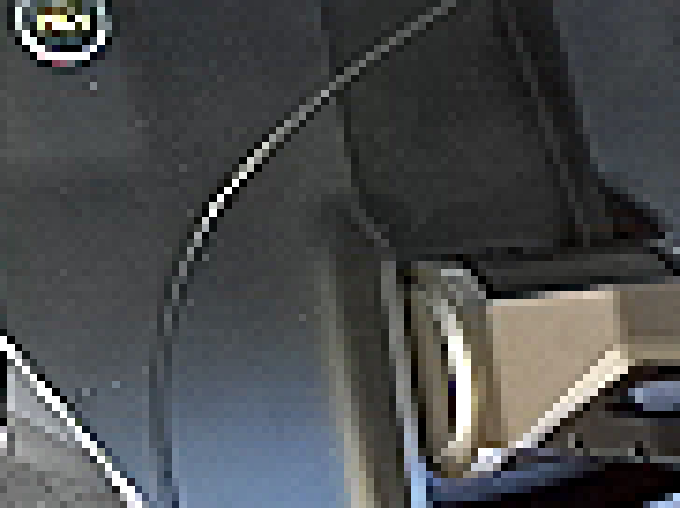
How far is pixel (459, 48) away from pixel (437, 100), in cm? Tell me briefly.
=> A straight line from pixel (459, 48) to pixel (437, 100) would be 5.9 centimeters long.
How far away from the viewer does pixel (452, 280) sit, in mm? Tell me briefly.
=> From the viewpoint of this photo, pixel (452, 280) is 368 millimeters away.
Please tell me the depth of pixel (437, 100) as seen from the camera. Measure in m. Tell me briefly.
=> Pixel (437, 100) appears at a camera distance of 0.529 meters.
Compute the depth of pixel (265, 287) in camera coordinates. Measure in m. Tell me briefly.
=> The camera is separated from pixel (265, 287) by 0.413 meters.
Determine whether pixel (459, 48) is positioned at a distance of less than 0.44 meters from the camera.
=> No.
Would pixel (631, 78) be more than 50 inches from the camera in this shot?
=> No.
